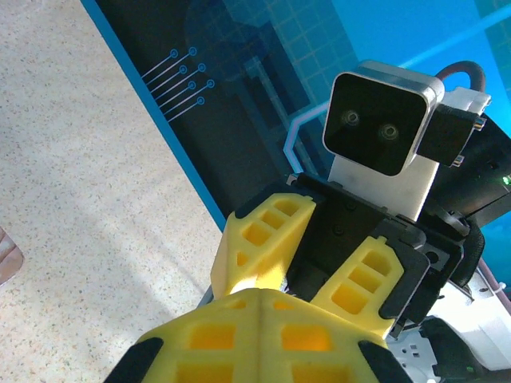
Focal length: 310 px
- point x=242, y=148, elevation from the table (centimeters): 12.0
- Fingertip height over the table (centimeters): 32.0
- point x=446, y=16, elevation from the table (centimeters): 55.6
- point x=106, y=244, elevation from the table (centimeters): 0.0
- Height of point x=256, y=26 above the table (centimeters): 26.8
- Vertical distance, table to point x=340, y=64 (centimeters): 37.5
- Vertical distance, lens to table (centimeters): 36.7
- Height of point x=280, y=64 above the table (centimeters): 27.6
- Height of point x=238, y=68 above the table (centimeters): 19.7
